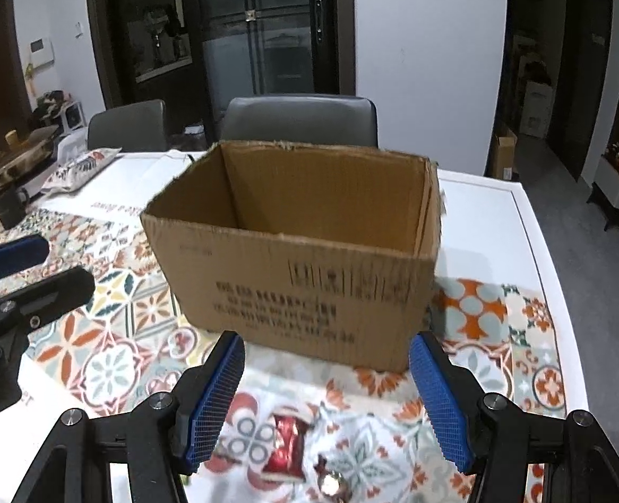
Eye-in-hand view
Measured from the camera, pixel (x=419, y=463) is 8 inches away.
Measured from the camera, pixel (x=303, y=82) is 54 inches away.
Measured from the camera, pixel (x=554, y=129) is 93 inches away.
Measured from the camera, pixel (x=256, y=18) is 48 inches away.
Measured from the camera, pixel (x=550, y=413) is 9 inches away.
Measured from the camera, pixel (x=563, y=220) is 63 inches away.
